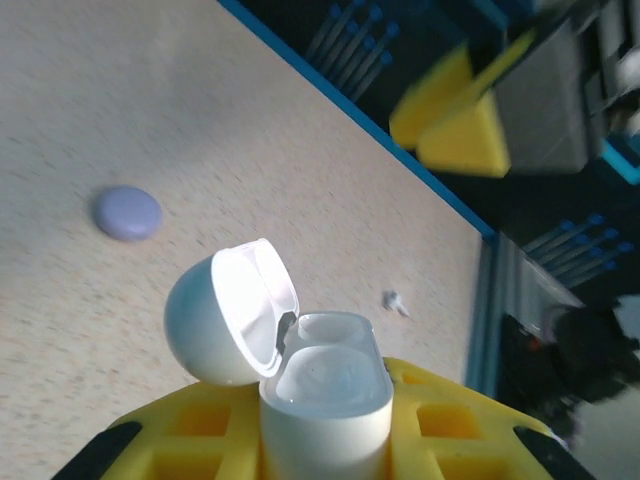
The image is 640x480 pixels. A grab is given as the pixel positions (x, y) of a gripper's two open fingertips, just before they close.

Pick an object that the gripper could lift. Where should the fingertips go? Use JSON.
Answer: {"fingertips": [[81, 205], [169, 231]]}

